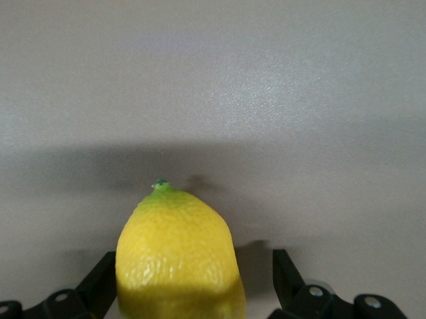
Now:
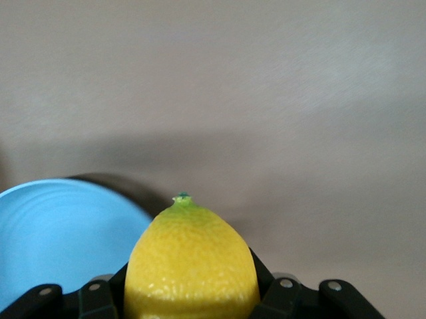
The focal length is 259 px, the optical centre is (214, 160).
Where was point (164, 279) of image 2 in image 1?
moved
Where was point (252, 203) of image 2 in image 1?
out of view
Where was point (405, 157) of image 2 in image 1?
[11, 191]
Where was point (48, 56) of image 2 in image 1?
out of view
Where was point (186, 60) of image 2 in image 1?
out of view
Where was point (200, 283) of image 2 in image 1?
moved
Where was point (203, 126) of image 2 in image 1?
out of view
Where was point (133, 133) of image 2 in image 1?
out of view
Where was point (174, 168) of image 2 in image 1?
out of view
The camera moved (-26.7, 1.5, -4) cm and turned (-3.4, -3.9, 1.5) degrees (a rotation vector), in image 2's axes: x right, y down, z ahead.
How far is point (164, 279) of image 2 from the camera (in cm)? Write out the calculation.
Same point in image 1: it moved, so can't triangulate
Depth by eye ~ 9.5 cm
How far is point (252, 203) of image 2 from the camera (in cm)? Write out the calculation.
Same point in image 1: out of view, so can't triangulate
Depth by eye ~ 22.0 cm
